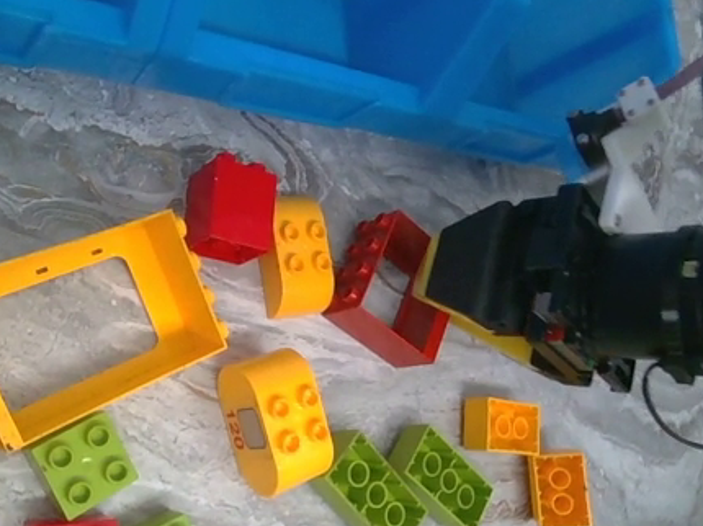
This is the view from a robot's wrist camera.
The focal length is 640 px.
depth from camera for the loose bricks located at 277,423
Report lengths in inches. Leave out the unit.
11.0
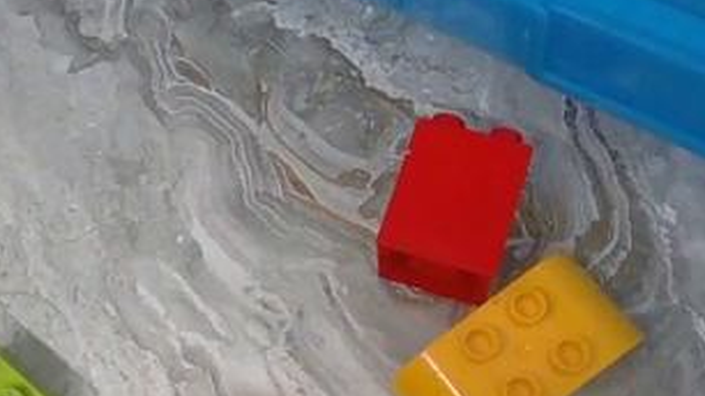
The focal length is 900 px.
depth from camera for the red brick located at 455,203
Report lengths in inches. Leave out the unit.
9.3
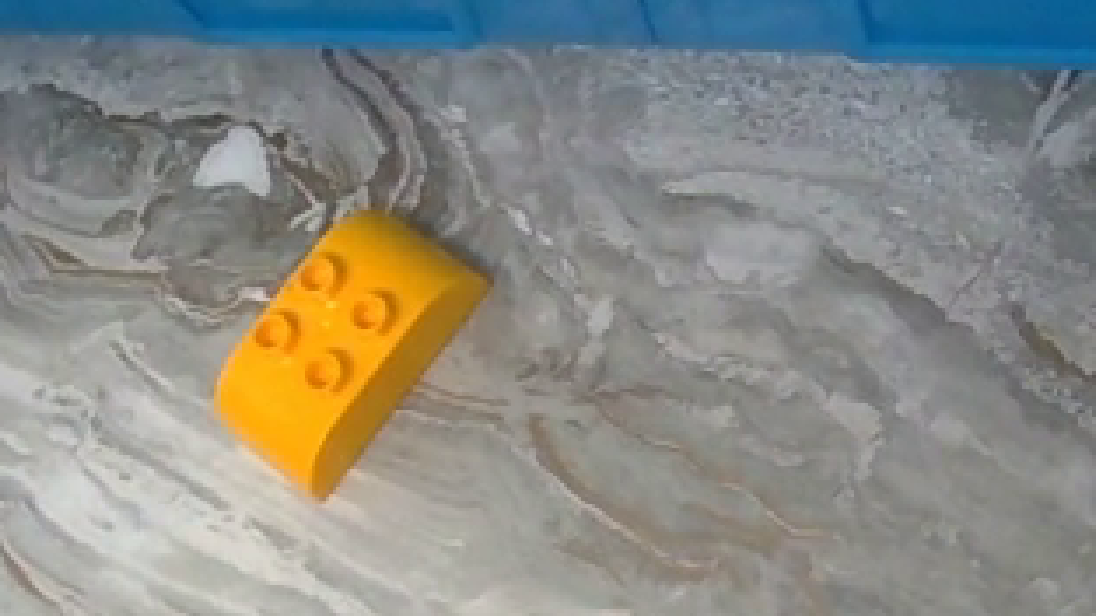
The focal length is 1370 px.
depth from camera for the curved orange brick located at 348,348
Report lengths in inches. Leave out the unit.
11.6
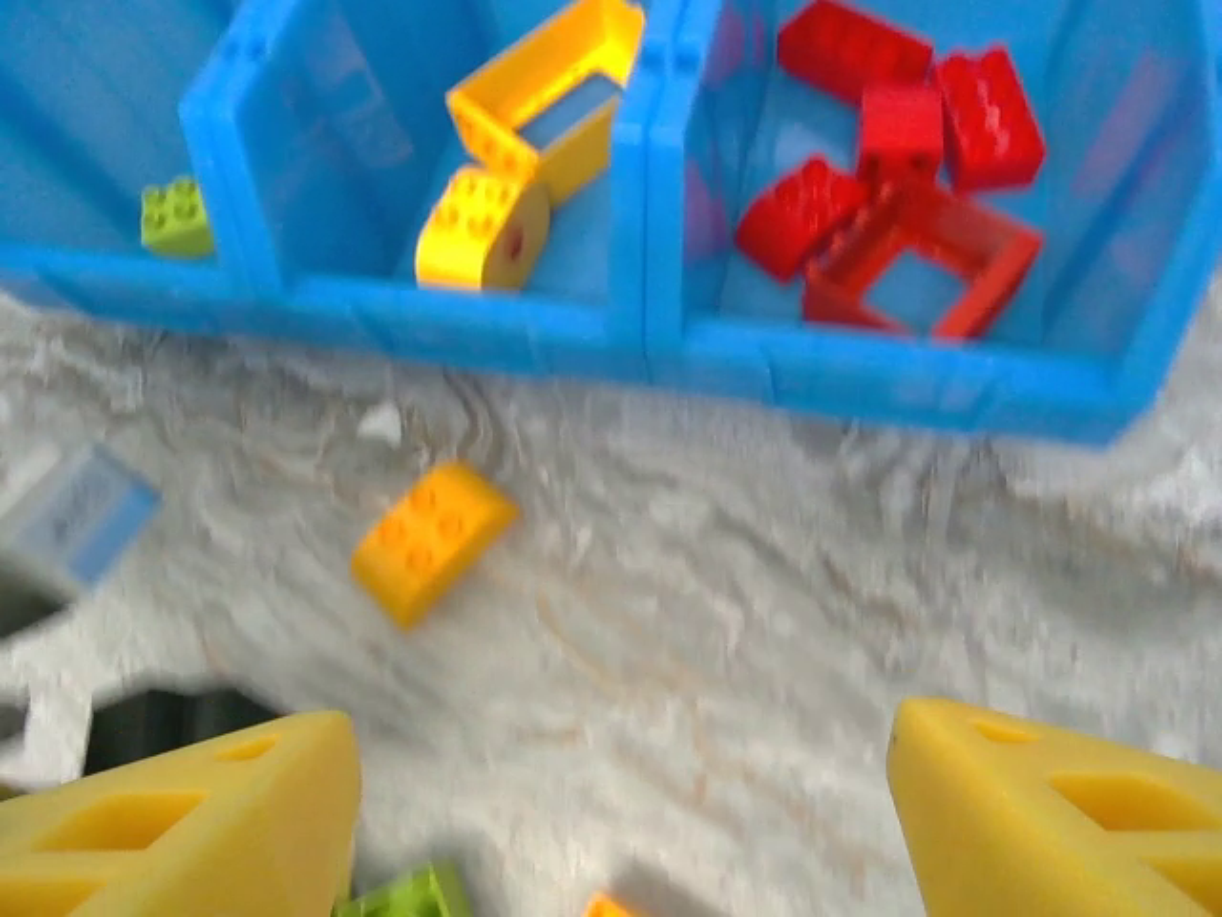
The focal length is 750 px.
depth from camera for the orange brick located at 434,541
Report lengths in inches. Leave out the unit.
10.6
